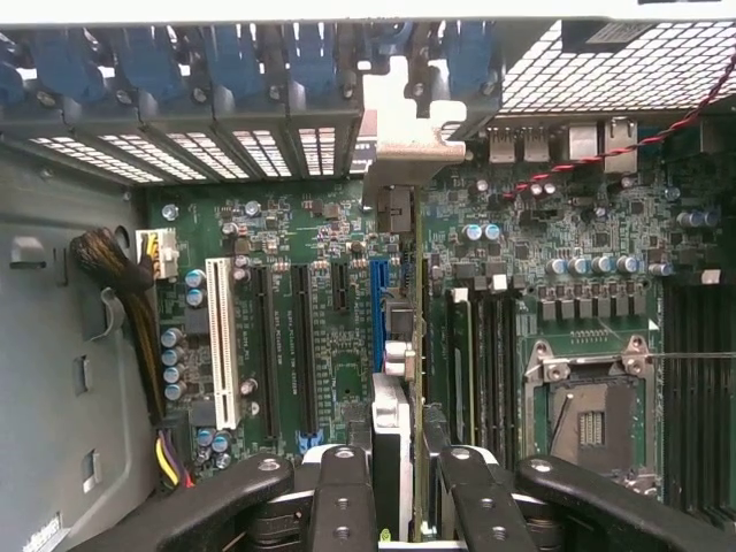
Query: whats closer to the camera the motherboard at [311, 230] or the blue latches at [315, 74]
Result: The blue latches
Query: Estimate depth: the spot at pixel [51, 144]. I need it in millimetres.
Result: 141 mm
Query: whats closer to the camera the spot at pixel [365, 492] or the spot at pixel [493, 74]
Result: The spot at pixel [365, 492]
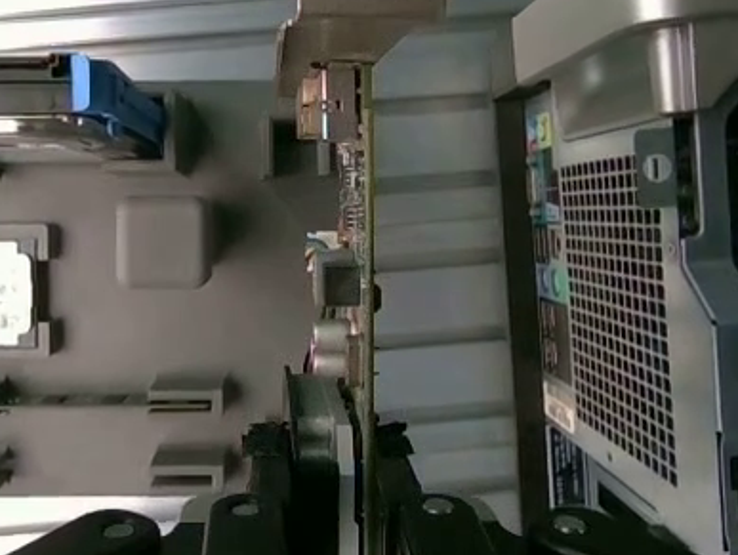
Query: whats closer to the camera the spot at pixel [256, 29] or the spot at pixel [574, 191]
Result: The spot at pixel [574, 191]
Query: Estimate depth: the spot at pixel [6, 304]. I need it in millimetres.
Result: 346 mm
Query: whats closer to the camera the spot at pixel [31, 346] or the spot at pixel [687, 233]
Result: The spot at pixel [687, 233]
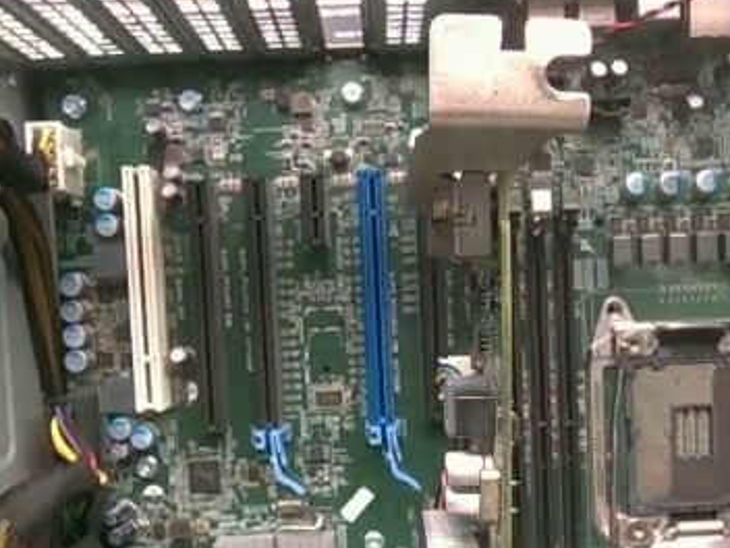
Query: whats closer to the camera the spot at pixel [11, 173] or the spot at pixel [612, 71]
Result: The spot at pixel [11, 173]
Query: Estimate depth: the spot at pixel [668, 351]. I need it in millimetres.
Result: 295 mm
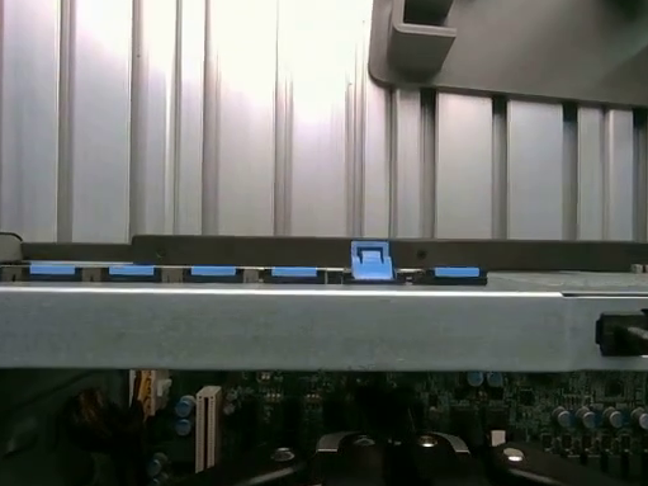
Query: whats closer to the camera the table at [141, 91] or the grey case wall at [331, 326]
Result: The grey case wall
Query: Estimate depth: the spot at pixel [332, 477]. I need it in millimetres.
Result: 93 mm
